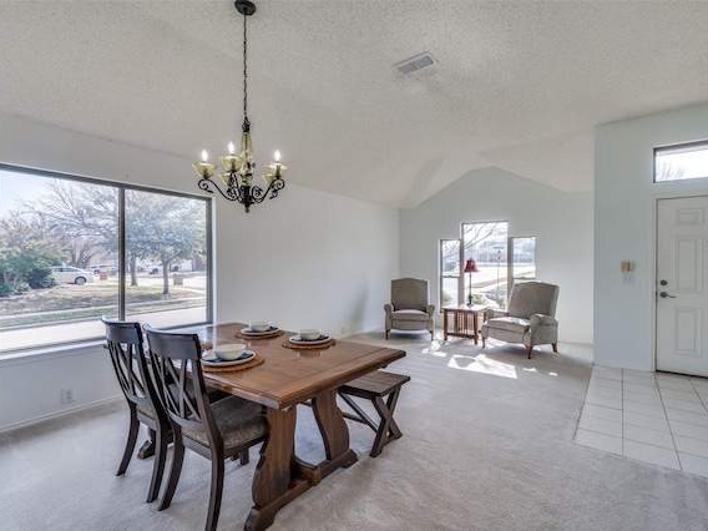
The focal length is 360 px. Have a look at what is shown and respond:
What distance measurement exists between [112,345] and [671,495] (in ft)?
10.8

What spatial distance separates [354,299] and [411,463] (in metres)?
4.19

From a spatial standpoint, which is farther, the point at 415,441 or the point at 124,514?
the point at 415,441

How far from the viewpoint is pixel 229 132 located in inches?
153

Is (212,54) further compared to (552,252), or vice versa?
(552,252)

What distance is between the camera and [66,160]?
3240 millimetres

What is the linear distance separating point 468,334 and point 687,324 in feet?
9.02

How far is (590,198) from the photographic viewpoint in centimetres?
537

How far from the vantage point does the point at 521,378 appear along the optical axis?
3888 mm

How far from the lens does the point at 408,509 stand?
1.90 meters

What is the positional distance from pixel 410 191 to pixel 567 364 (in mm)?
3934

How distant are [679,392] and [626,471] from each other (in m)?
1.88

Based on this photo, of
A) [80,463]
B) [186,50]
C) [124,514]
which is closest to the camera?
[124,514]

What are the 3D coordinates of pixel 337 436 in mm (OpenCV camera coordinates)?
(-101, 1084, 2268)

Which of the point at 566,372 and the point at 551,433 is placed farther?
the point at 566,372

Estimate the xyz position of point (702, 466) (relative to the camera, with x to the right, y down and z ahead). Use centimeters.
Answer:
(219, 127, 214)

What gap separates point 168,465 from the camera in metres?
2.43

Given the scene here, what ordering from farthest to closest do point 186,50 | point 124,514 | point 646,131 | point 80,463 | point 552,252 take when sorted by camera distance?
point 552,252
point 646,131
point 186,50
point 80,463
point 124,514

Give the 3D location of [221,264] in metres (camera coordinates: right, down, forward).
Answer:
(-1.57, -0.01, 4.35)

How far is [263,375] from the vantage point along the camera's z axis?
1.86 metres

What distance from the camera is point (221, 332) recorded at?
117 inches

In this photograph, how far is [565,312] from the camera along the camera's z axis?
18.4ft

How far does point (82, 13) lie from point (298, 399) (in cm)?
289
